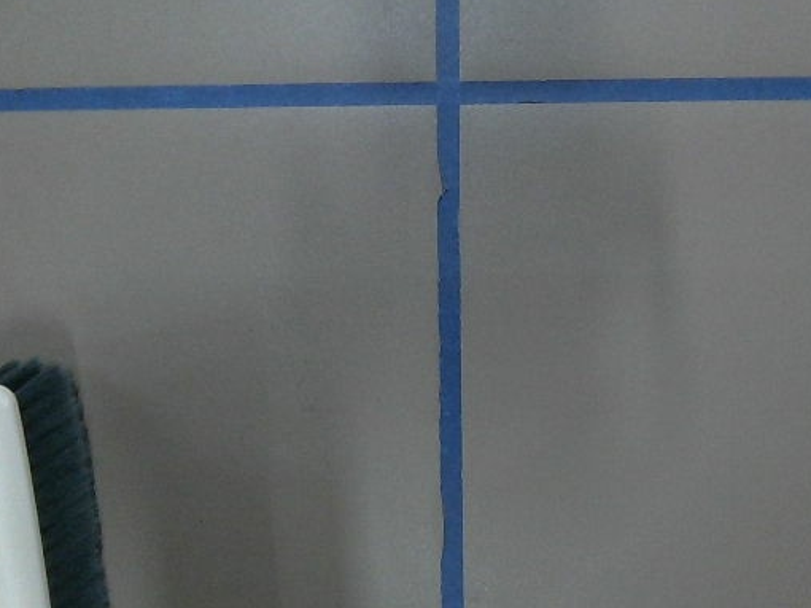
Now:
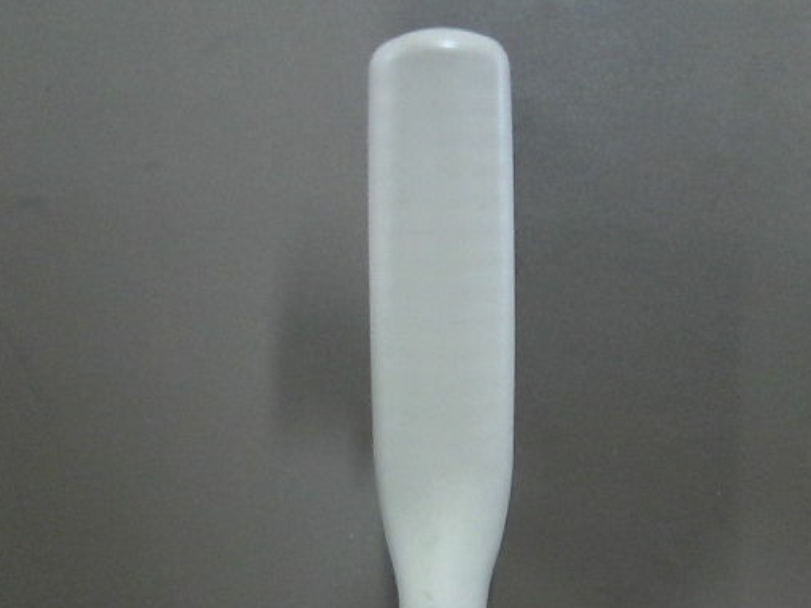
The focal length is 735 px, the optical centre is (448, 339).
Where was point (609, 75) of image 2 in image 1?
[154, 345]
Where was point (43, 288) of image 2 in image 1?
out of view
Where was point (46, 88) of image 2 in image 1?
out of view
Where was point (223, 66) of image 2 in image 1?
out of view
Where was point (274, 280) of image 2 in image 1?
out of view
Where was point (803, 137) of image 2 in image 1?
[302, 380]
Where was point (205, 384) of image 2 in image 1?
out of view
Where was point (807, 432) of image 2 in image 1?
[333, 596]
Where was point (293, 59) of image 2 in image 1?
out of view
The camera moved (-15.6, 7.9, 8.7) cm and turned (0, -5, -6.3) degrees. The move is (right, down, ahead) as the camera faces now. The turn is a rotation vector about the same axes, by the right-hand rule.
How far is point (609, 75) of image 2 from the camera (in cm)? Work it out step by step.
Same point in image 1: (154, 345)
Lens distortion: small
Corrected for the turn = (154, 345) rotated by (0, 5, 6.3) degrees = (227, 317)
Shift in x = 227 - 609 = -382 px
Pixels from centre = 227 - 448 = -221 px
Depth = (focal length * move right - pixels from centre * move ahead) / shift = (735 * (-15.6) - (-221) * 8.7) / (-382) = (-11466 - (-1922.7)) / (-382) = -9543.3 / (-382) = 25.0 cm
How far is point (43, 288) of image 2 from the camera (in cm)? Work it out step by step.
Same point in image 1: out of view, so can't triangulate
Depth ~ 27.0 cm
